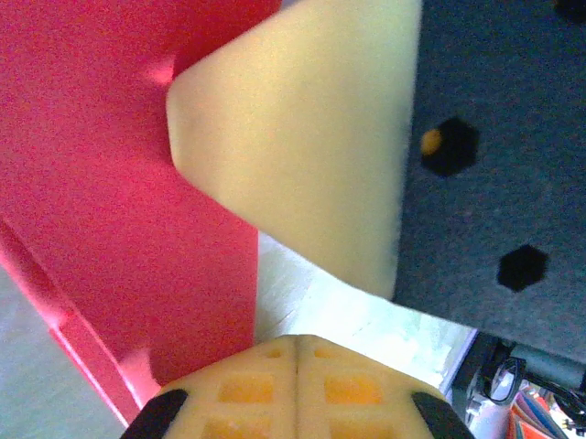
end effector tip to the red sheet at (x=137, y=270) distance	49mm
